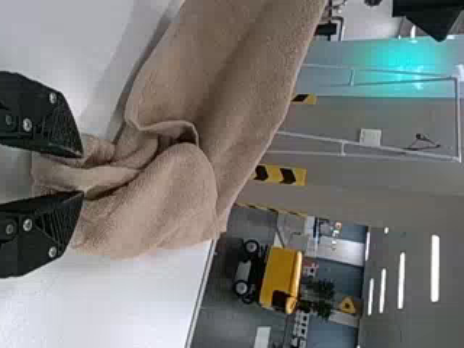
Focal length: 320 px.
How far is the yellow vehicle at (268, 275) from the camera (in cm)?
382.4
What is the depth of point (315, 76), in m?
2.409
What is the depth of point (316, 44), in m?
2.577
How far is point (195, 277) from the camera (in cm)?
50.8
